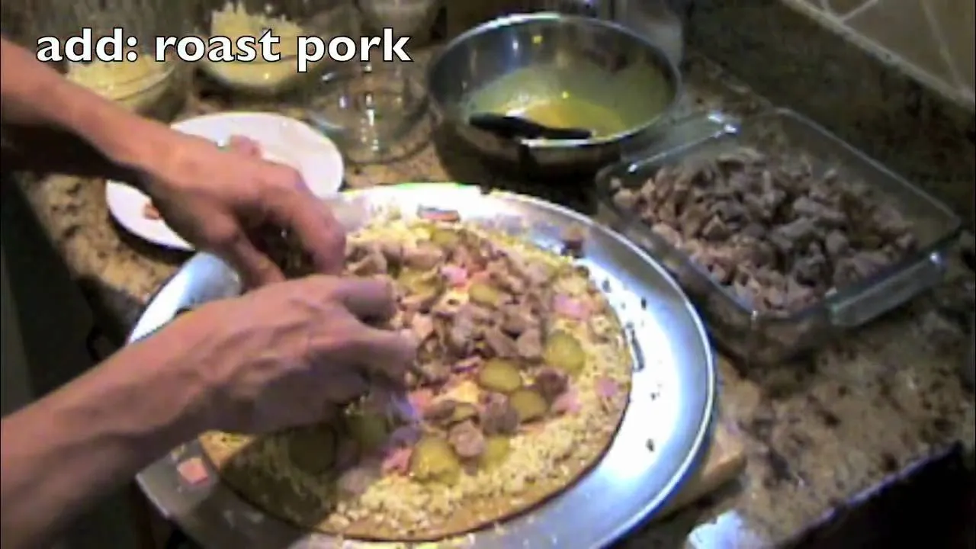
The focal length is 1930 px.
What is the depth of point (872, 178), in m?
1.54
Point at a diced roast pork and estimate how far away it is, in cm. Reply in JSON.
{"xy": [770, 224], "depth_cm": 150.5}
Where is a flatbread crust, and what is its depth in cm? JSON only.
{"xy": [473, 493], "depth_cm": 131.8}
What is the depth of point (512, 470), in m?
1.33
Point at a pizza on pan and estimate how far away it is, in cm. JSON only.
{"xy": [462, 399], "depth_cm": 137.9}
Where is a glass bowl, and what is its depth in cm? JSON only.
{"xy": [368, 110], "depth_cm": 173.5}
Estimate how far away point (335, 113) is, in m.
1.73
